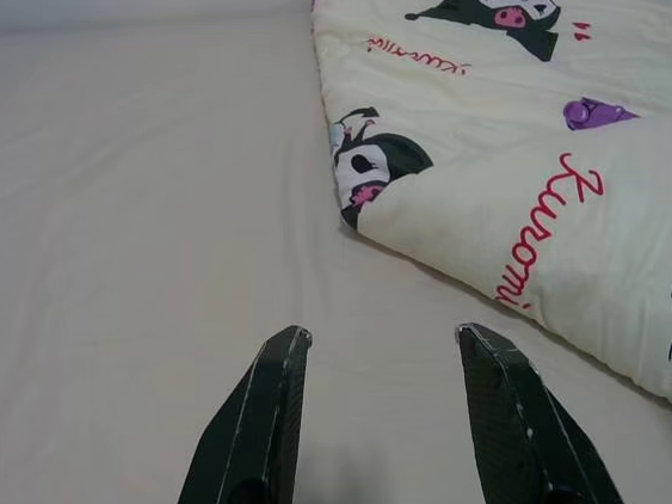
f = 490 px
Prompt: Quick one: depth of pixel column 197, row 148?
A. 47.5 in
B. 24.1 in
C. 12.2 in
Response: B

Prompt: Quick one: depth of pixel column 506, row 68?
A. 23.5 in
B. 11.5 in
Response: A

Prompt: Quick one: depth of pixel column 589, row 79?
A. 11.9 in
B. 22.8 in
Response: B

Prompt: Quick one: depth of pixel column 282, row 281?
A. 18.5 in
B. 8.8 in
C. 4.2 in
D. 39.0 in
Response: A

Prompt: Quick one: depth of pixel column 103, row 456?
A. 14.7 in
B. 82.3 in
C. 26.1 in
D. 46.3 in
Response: A

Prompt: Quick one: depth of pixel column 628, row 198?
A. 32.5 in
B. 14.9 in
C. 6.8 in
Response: B

